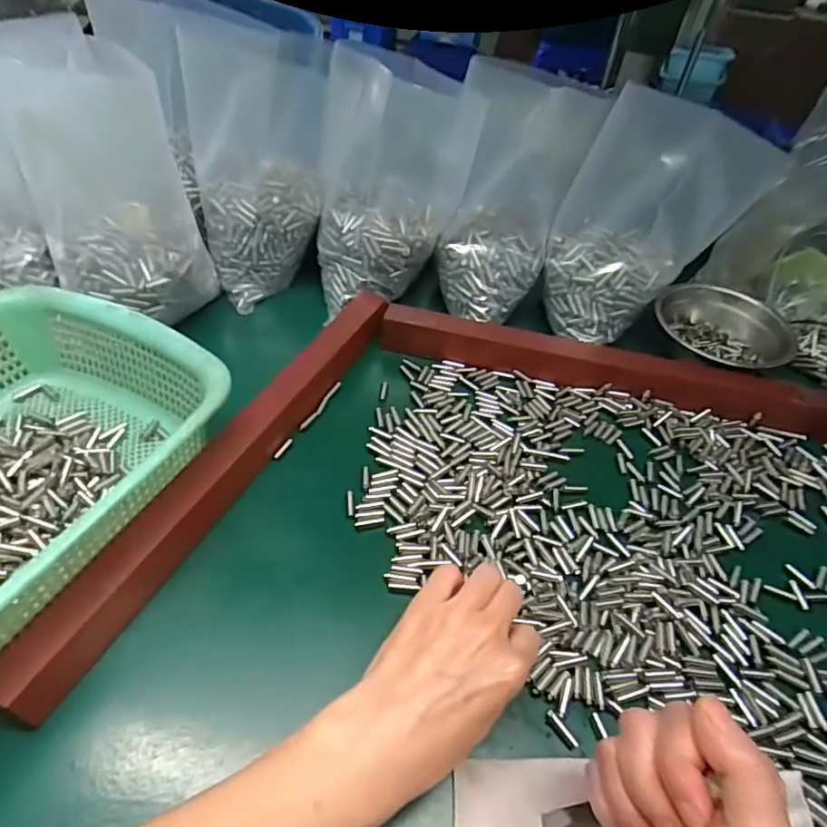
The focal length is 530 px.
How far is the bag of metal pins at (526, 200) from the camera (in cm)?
48.8
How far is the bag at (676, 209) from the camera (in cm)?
50.0
